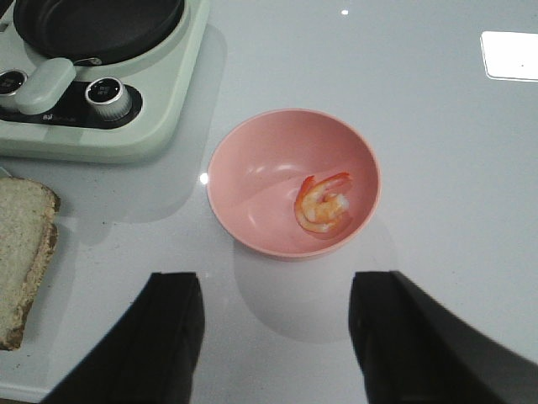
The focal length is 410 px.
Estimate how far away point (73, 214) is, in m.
0.38
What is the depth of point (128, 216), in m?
0.38
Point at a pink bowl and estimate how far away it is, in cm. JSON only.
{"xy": [261, 164], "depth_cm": 37.1}
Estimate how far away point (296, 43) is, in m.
0.48
